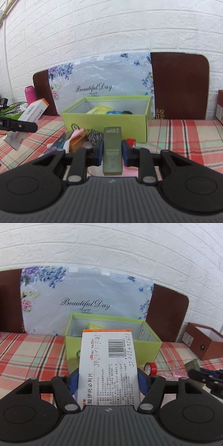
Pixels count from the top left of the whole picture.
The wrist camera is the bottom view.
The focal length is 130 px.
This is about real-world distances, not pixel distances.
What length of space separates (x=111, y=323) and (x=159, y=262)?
317 millimetres

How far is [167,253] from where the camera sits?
404 mm

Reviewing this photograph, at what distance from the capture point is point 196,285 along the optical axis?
49.5 centimetres

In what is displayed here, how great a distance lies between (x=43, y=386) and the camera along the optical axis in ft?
0.259

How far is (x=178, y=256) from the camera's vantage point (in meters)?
0.414

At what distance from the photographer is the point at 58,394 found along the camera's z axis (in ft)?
0.224

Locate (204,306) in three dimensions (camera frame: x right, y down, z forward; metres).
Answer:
(0.519, -0.164, 0.562)

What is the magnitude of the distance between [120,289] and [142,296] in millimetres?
92

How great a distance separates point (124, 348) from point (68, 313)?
34.9cm

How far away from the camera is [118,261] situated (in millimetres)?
401

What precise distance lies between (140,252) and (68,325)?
0.363 meters

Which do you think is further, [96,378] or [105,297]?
[105,297]

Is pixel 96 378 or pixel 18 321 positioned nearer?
pixel 96 378

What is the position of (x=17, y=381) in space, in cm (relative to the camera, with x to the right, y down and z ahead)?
(-23.7, 11.7, 24.2)

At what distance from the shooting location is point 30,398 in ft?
0.189

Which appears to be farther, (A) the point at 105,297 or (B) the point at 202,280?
(B) the point at 202,280

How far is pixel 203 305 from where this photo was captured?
560mm
